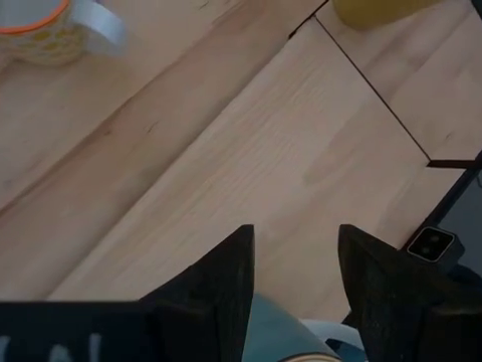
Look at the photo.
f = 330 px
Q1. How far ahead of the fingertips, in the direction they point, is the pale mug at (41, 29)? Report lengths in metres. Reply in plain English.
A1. The approach-axis offset between the TCP and the pale mug at (41, 29) is 0.105 metres.

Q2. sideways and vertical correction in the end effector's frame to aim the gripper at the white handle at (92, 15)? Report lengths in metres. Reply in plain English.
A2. The in-plane displacement from the gripper axis to the white handle at (92, 15) amounts to 0.120 metres left and 0.085 metres up.

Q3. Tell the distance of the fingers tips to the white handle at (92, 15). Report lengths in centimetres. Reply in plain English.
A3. The distance from the fingertips to the white handle at (92, 15) is 19.3 centimetres.

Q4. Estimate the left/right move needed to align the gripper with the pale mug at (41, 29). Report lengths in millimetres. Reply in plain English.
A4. The TCP must translate sideways to align with the pale mug at (41, 29), by 141 millimetres left.

